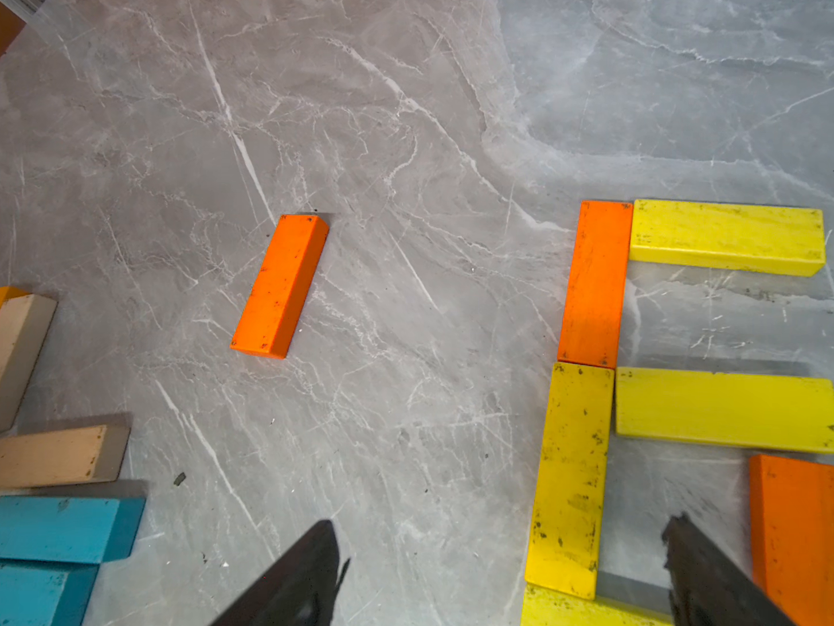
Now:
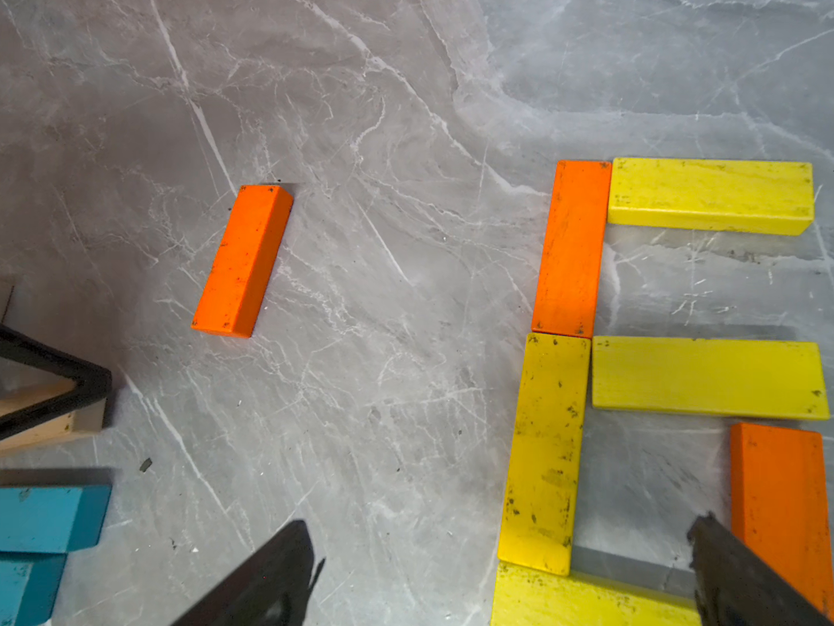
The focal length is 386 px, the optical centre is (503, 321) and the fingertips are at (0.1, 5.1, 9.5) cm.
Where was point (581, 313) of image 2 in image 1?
[605, 344]
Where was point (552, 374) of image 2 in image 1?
[577, 402]
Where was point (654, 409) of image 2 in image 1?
[675, 439]
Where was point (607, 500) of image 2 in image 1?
[630, 527]
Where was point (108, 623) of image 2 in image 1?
out of view
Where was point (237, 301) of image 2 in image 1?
[275, 324]
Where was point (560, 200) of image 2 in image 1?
[585, 237]
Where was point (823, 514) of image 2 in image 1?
out of view
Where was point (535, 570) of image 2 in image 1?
[561, 593]
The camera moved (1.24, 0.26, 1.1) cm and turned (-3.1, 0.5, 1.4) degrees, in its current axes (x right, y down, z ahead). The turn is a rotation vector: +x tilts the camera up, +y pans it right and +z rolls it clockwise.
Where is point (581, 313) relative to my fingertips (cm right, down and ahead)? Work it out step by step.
Same point in image 1: (605, 344)
Lens distortion: small
With the camera's turn undone = (605, 344) rotated by (3.1, -0.5, -1.4) degrees = (602, 321)
Disparity in x = 602 - 581 = 21 px
Pixels from centre = 602 - 503 = 99 px
Depth = (focal length * move right - pixels from centre * move ahead) / disparity = (386 * 1.24 - 99 * 1.1) / 21 = (478.64 - 108.9) / 21 = 369.74 / 21 = 17.6 cm
Right of the camera = (x - centre x) * depth / focal length = (581 - 503) * 17.6 / 386 = 3.6 cm
Down from the camera = (y - centre y) * depth / focal length = (313 - 321) * 17.6 / 386 = -0.4 cm
From the fingertips = (right, down, depth) - fingertips = (3.6, -0.4, 17.6) - (0.1, 5.1, 9.5) = (3.5, -5.5, 8.1) cm
Between the fingers? no
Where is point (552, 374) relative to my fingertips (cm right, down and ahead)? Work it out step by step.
Same point in image 1: (577, 402)
Lens distortion: small
With the camera's turn undone = (577, 402) rotated by (3.1, -0.5, -1.4) degrees = (574, 379)
Disparity in x = 574 - 552 = 22 px
Pixels from centre = 574 - 503 = 71 px
Depth = (focal length * move right - pixels from centre * move ahead) / disparity = (386 * 1.24 - 71 * 1.1) / 22 = (478.64 - 78.1) / 22 = 400.54 / 22 = 18.2 cm
Right of the camera ~ 2.3 cm
Down from the camera ~ 2.3 cm
From the fingertips = (right, down, depth) - fingertips = (2.3, 2.3, 18.2) - (0.1, 5.1, 9.5) = (2.2, -2.8, 8.7) cm
Between the fingers? no
